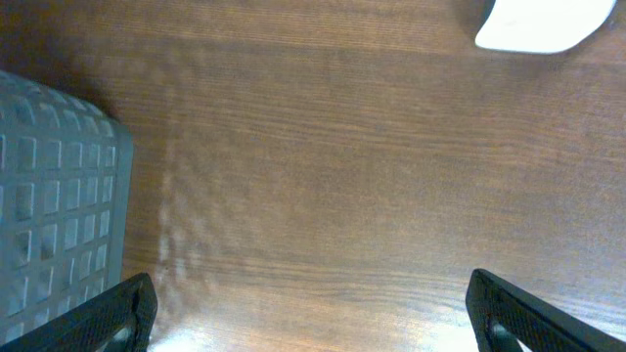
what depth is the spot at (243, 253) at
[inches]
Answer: The spot at (243, 253) sits about 14.3in away.
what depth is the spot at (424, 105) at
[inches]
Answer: The spot at (424, 105) sits about 13.2in away.
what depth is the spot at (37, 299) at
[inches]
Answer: The spot at (37, 299) sits about 10.0in away.
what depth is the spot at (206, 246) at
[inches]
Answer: The spot at (206, 246) sits about 14.5in away.
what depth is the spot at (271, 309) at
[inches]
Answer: The spot at (271, 309) sits about 14.3in away.
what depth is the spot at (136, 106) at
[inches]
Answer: The spot at (136, 106) sits about 14.7in away.
